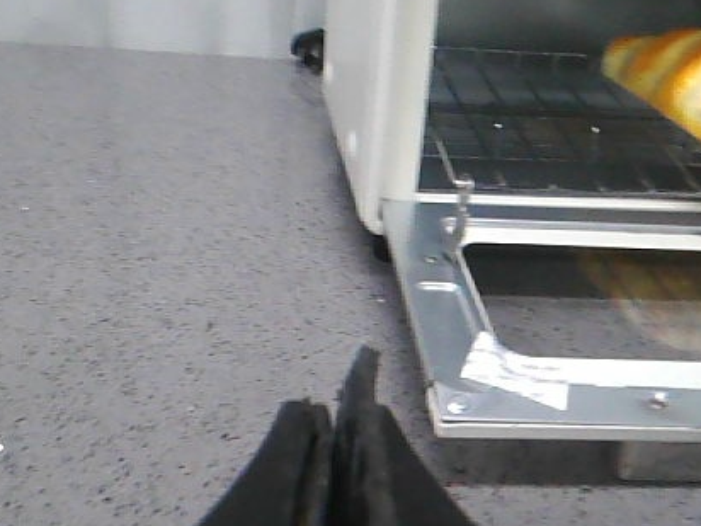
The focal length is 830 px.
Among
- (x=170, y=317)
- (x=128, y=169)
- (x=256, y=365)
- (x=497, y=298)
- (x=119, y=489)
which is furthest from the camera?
(x=128, y=169)

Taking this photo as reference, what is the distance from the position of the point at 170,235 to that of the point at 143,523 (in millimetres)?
205

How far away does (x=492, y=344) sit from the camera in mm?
322

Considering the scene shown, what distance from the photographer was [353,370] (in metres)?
0.136

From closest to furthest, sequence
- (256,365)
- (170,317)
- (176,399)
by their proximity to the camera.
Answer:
(176,399), (256,365), (170,317)

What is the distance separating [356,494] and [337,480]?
0.56 inches

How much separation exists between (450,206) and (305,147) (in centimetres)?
19.1

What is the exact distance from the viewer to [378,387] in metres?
0.353

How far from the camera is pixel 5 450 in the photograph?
303mm

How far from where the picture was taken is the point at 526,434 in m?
0.291

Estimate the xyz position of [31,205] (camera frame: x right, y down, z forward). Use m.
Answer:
(-0.180, -0.033, 0.471)

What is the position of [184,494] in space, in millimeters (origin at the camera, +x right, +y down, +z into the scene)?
(-58, 81, 291)

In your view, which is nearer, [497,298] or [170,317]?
[170,317]

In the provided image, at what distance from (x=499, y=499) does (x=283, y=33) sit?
1.771 ft

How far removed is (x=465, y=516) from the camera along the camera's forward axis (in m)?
0.088

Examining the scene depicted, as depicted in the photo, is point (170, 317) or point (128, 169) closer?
point (170, 317)

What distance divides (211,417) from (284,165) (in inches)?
10.07

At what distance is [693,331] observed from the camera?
41.3 cm

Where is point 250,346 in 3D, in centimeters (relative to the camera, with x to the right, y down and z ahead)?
(-4.4, 3.7, 37.1)

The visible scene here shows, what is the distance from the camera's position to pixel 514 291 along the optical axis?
430mm

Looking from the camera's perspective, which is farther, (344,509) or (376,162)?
(376,162)

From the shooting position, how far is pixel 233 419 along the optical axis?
12.89 inches

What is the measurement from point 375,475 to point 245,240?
0.369 metres
